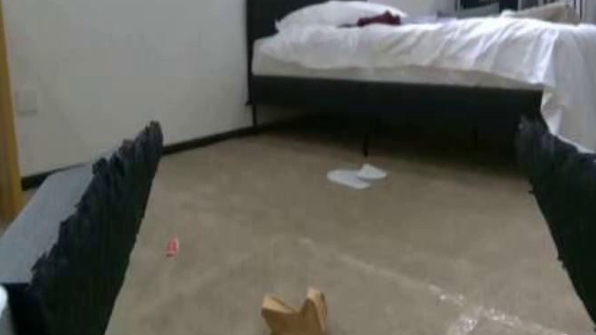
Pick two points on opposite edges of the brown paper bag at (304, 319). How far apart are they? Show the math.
True span ≈ 13.4 cm
Edges: (267, 326), (326, 316)
Span in the image = √((326 - 267)² + (326 - 316)²) = 60 px
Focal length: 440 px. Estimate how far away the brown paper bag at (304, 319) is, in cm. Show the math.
Depth = focal length × true span / span in the image = 440 × 13.4 / 60 = 98.3 cm
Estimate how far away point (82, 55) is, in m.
2.273
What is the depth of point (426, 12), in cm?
495.2
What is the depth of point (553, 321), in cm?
103.3
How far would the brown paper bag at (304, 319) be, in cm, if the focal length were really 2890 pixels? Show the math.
Depth = focal length × true span / span in the image = 2890 × 13.4 / 60 = 645.4 cm
